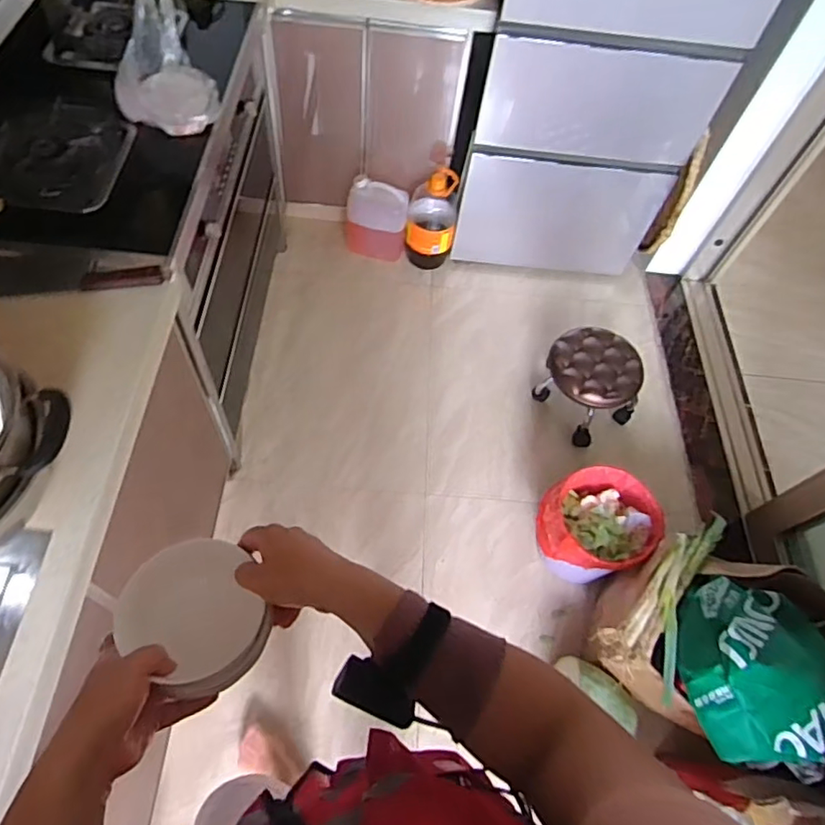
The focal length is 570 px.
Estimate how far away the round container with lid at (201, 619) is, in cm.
51.4
